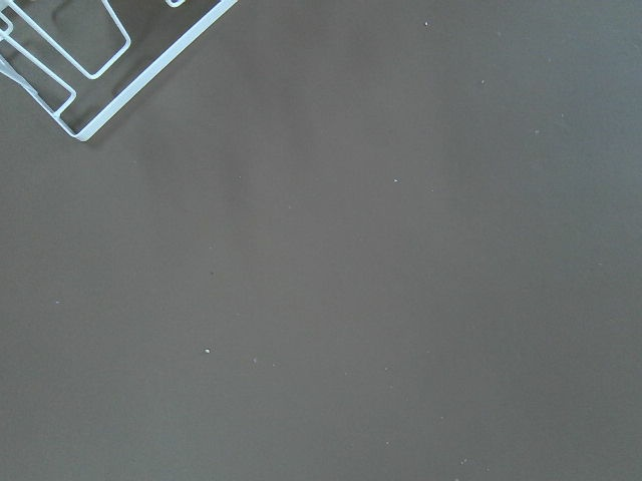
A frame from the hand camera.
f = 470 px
Depth reading at pixel (307, 328), in millimeters? Number only.
Answer: 364
What's the z-distance of pixel (32, 387) from the camera, in millimeters? Number only.
Answer: 361
What's the camera's distance to pixel (103, 199), in millimeters? Number only.
Answer: 367
How far does pixel (40, 423) lie from the point of view of this shot, in millimeters? Number only.
Answer: 359
Along the viewing direction, how far away is pixel (351, 67), in millimeters? Number only.
Answer: 375
